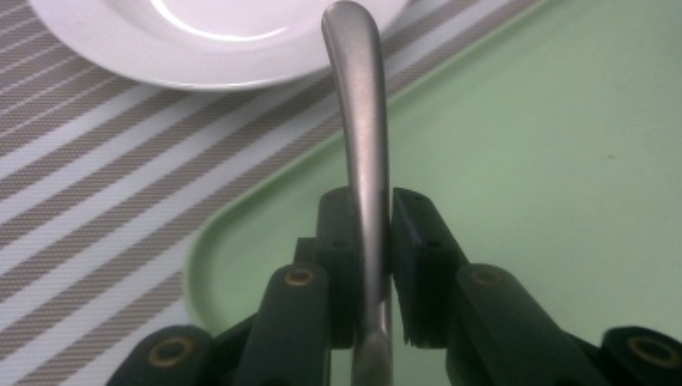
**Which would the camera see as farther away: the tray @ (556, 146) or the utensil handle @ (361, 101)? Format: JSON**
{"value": "tray"}

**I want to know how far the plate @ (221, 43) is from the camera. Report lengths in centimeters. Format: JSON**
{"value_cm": 20.4}

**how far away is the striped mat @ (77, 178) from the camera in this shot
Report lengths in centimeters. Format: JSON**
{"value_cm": 18.0}

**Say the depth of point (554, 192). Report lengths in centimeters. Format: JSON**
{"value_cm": 19.0}

